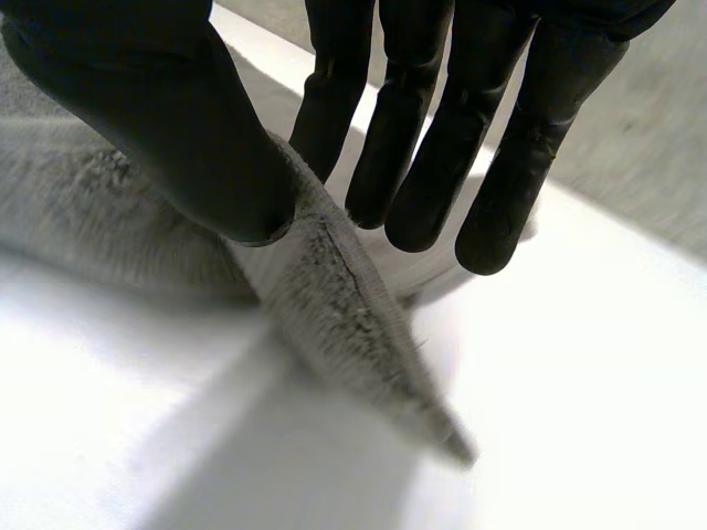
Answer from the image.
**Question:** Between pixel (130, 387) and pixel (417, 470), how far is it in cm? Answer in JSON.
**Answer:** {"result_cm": 12.5}

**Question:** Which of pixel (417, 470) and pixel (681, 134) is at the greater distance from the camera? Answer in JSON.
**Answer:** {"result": "pixel (681, 134)"}

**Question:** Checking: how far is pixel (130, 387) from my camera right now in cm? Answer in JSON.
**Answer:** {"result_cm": 17.3}

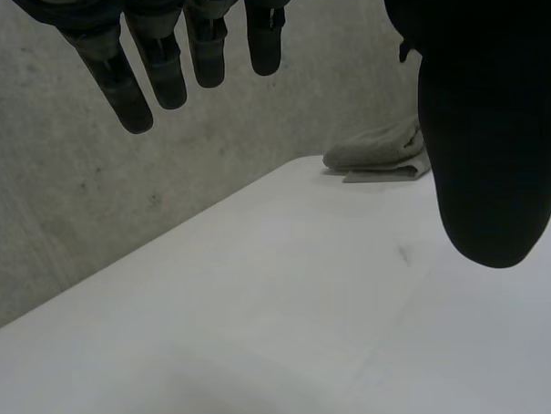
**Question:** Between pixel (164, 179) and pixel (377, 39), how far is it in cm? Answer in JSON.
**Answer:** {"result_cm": 100.9}

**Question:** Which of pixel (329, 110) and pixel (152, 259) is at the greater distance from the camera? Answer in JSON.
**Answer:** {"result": "pixel (329, 110)"}

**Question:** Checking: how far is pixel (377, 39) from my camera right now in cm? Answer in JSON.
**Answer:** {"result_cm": 132.2}

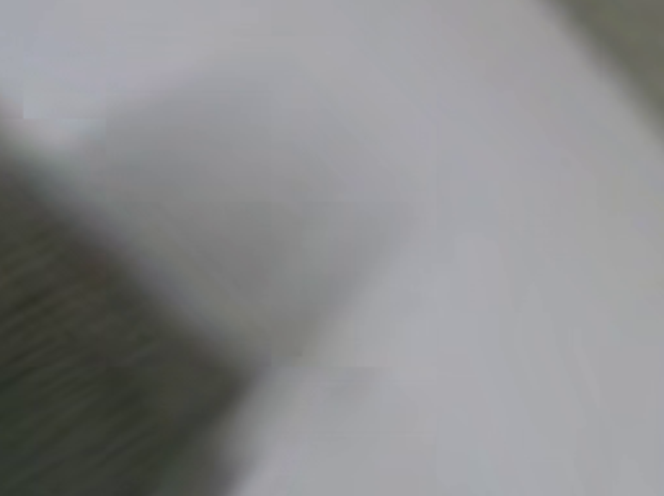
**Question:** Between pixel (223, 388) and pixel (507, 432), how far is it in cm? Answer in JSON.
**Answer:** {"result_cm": 11.4}

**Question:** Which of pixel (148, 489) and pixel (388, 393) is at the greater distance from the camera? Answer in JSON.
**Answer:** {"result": "pixel (388, 393)"}

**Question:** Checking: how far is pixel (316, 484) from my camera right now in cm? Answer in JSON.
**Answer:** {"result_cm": 29.0}

